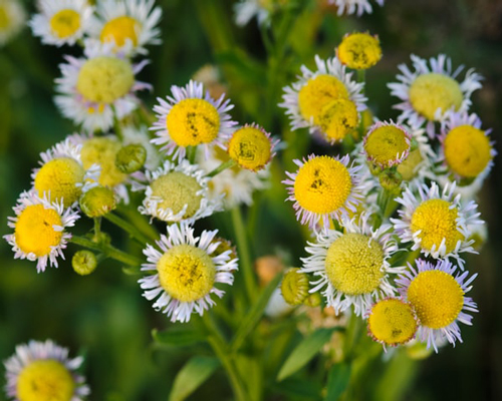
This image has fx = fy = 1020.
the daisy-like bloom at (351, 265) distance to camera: 14.9 cm
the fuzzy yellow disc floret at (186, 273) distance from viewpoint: 15.1 cm
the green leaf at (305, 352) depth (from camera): 16.3 cm
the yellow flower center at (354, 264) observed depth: 14.9 cm
